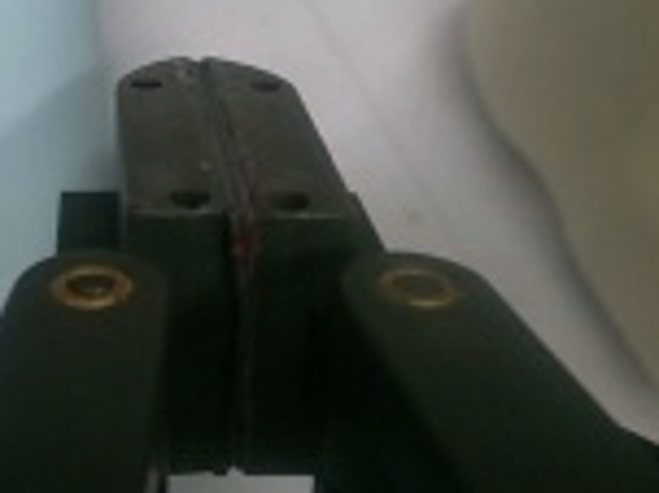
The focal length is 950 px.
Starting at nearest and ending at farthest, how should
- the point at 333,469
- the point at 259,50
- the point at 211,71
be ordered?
the point at 333,469
the point at 211,71
the point at 259,50

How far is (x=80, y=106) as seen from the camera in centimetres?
10.4

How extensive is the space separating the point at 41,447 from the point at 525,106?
0.082 metres

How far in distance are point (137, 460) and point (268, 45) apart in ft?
0.281

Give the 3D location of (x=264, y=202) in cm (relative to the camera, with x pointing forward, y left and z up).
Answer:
(8.5, 0.6, 0.4)

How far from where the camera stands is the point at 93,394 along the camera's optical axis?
64mm

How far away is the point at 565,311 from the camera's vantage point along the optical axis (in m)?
0.139

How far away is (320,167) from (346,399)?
0.079 feet

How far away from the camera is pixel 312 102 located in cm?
13.3

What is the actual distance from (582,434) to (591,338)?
0.249 feet

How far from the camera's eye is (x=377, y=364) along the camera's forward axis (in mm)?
73

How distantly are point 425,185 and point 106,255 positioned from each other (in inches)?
2.65

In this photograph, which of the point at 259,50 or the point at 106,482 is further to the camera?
the point at 259,50

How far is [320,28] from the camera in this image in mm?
135

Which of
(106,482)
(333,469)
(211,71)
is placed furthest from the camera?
(211,71)

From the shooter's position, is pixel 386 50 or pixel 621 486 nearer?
pixel 621 486

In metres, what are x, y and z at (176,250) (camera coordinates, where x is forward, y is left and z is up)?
(0.082, 0.013, 0.000)

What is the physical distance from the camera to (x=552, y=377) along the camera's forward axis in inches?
2.82

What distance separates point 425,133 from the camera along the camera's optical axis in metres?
0.137

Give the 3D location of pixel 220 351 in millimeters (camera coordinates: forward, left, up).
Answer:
(84, 10, -9)

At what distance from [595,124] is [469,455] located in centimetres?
5.8

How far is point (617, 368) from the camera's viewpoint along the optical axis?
14.0 centimetres
